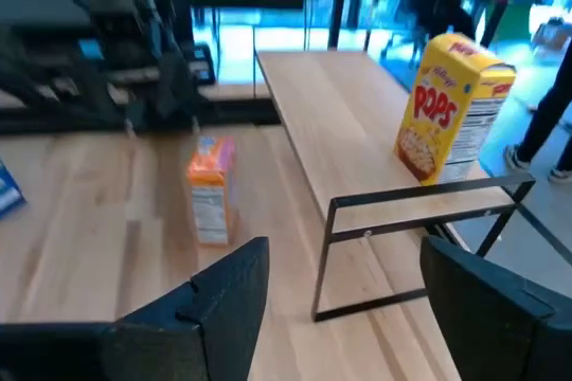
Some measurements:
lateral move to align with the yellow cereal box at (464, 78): 10.7 centimeters to the right.
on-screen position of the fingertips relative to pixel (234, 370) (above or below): Above.
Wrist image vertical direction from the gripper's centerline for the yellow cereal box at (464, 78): Up.
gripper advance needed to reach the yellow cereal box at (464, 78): 19.5 centimeters.
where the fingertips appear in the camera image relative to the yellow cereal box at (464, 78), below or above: Below.
